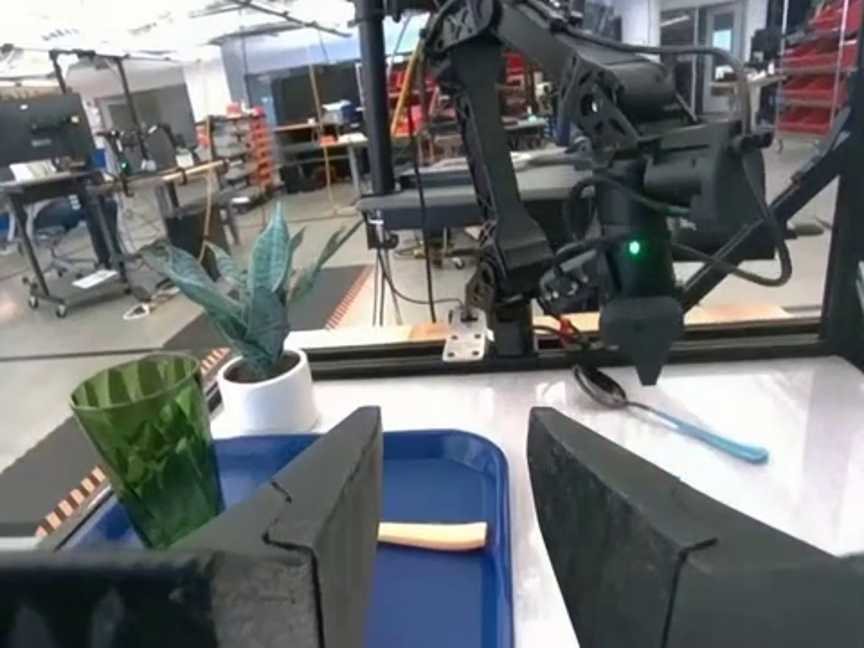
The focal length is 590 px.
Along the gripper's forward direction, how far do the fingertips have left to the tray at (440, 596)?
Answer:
21 centimetres
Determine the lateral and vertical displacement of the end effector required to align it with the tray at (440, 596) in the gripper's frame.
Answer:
1 centimetre to the right, then 25 centimetres down
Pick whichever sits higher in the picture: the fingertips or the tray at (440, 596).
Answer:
the fingertips
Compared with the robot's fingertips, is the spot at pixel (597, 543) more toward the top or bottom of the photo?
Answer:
bottom
